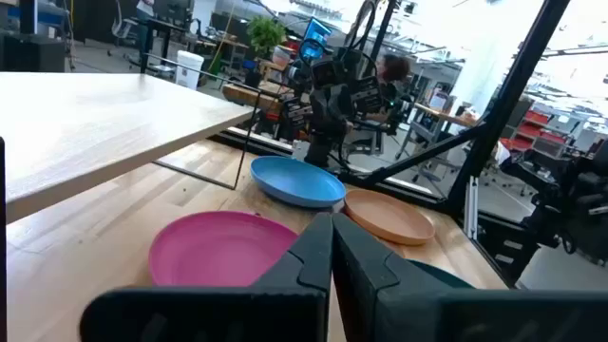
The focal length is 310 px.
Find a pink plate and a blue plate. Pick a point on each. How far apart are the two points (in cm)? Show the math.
Pink plate: at (216, 248), depth ≈ 38.4 cm
Blue plate: at (290, 180), depth ≈ 65.3 cm
Offset across the image ≈ 11.3 cm
Depth offset = 65.3 - 38.4 = 26.9 cm
Straight-line distance = √(offset across the image² + depth offset²) = √(11.3² + 26.9²) = 29.2 cm
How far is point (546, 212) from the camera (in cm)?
75.9
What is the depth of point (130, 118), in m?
0.287
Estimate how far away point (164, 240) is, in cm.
34.1
